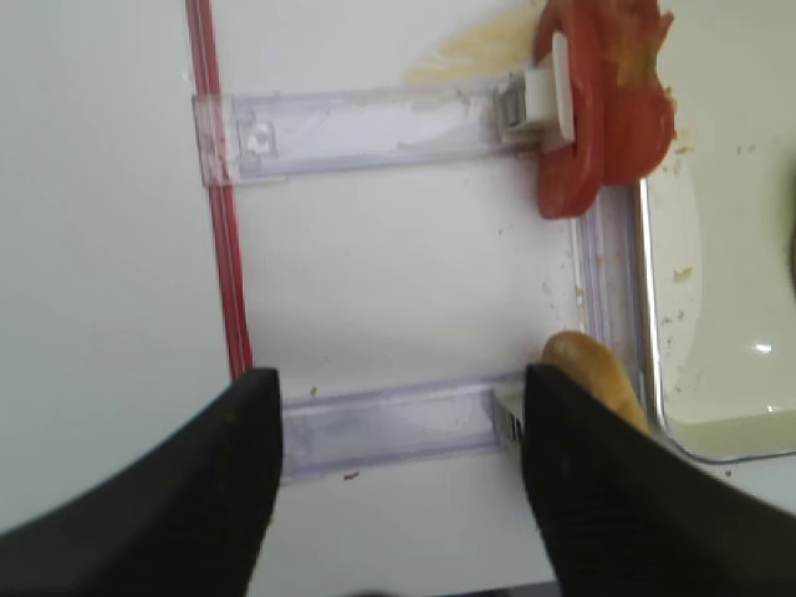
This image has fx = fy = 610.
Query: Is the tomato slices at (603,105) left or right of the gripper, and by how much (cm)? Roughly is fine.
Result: I'd say 8 cm right.
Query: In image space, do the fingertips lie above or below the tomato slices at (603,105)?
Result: In the image, the fingertips are below the tomato slices at (603,105).
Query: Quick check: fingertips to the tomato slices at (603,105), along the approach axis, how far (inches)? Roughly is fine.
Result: Approximately 6 in.
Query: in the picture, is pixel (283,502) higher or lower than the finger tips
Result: In the picture, pixel (283,502) appears lower than the finger tips.
